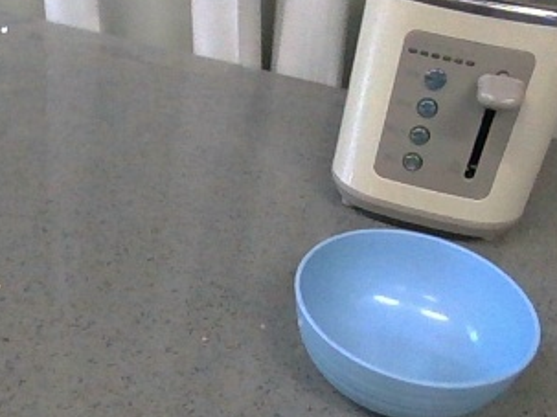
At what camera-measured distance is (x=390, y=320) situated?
469 millimetres

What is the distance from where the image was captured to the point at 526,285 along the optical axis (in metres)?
0.554

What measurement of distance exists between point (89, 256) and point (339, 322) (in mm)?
184

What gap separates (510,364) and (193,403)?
176 mm

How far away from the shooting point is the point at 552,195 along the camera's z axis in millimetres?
689

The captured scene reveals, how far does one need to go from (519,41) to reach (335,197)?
20.1 centimetres

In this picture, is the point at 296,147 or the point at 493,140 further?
the point at 296,147

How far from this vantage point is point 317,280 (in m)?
0.442

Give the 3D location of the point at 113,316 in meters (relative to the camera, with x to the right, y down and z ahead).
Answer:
(-0.105, 0.069, 0.457)

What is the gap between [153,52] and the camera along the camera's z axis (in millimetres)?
880

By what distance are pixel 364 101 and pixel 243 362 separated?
214 mm

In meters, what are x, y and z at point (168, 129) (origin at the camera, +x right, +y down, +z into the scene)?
(-0.106, -0.075, 0.705)

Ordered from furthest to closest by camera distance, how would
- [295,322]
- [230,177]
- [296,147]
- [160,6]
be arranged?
1. [160,6]
2. [296,147]
3. [230,177]
4. [295,322]

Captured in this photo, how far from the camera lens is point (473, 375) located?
1.412ft

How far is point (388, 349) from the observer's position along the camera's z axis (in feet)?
1.478

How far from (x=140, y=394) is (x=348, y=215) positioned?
0.859 feet

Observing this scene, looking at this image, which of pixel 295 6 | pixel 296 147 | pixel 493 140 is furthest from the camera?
pixel 295 6

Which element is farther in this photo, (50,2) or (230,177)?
(50,2)

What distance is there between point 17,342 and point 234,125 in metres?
0.361

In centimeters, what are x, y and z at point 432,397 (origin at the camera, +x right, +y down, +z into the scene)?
(7.7, 9.4, 36.5)

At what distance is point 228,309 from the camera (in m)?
0.482

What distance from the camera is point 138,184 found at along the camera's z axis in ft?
1.991

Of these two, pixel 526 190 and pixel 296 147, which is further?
pixel 296 147
